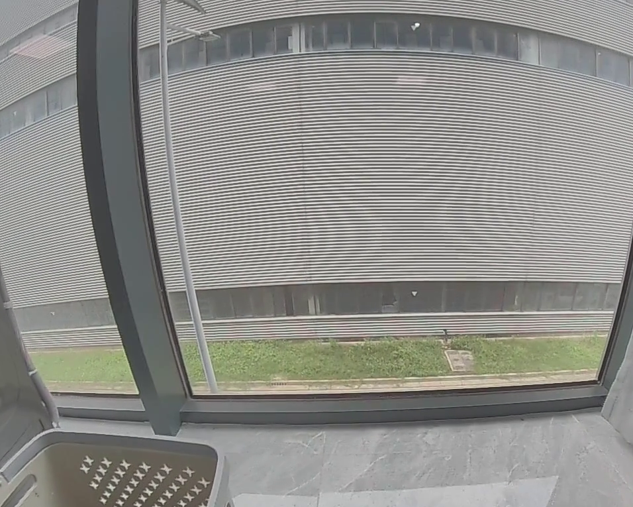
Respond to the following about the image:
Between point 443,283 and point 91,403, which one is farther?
point 91,403

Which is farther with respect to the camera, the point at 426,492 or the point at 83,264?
the point at 83,264

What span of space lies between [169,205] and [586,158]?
1149mm

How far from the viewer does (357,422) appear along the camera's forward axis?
926mm

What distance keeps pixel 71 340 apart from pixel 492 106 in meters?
1.466

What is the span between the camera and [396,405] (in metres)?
0.926

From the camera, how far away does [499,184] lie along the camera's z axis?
84.7 centimetres

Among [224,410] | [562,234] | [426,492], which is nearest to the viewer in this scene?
[426,492]

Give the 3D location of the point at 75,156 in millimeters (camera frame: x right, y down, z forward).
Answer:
(-691, -309, 918)

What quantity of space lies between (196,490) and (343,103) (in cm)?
86.8

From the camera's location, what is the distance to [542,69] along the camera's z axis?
0.771 metres

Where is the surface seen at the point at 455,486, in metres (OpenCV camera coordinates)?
(0.323, 0.537, 0.643)

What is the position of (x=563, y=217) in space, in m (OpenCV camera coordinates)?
(0.675, -0.136, 0.838)

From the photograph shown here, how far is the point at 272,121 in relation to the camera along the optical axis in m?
0.878

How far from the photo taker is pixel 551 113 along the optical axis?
2.596 ft

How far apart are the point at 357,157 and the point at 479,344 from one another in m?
0.636

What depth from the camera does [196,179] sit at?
36.43 inches

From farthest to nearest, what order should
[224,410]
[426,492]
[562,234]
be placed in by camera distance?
[224,410] → [562,234] → [426,492]

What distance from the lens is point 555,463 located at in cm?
64.8

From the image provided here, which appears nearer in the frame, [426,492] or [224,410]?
[426,492]

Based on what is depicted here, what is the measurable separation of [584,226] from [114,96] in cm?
128.8

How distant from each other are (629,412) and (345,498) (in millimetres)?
819

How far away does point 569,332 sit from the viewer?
89.4 cm
